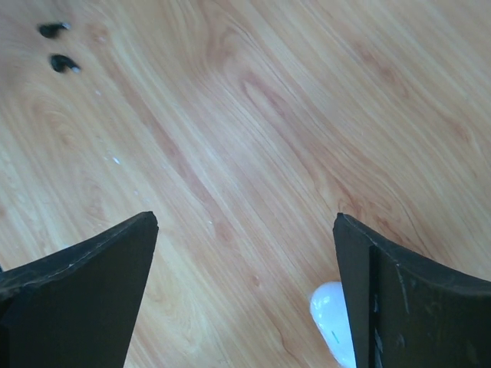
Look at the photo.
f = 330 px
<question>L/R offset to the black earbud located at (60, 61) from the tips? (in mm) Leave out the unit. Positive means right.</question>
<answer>-191</answer>
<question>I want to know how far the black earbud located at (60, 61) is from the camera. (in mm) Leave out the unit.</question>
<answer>329</answer>
